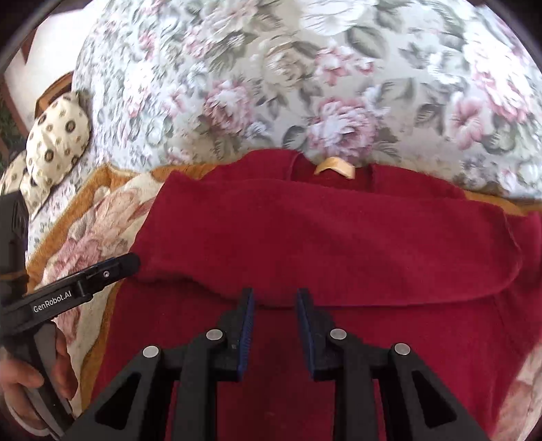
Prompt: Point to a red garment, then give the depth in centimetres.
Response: [321, 237], 15.5 centimetres

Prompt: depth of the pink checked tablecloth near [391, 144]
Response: I can't find the pink checked tablecloth in this picture.

